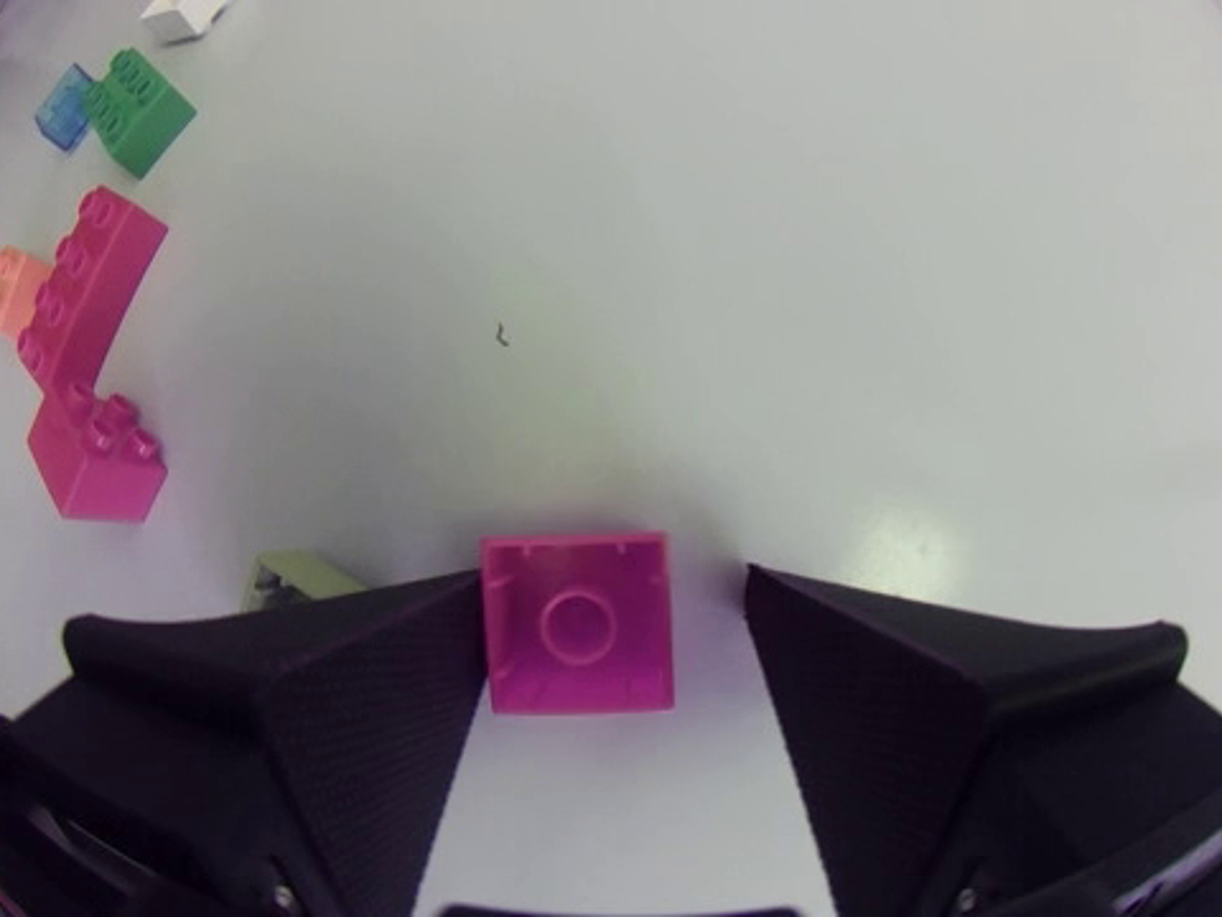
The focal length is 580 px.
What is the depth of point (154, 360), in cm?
12.2
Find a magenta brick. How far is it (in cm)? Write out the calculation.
Pixel: (574, 587)
Opposite edges: (486, 628), (667, 620)
Apparent span = sqrt((667 - 486)**2 + (628 - 620)**2) = 181 px
Physical span ~ 3.1 cm
Distance from the camera = focal length * physical span / apparent span = 580 * 3.1 / 181 = 9.9 cm
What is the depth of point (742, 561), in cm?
11.7
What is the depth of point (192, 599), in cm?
11.3
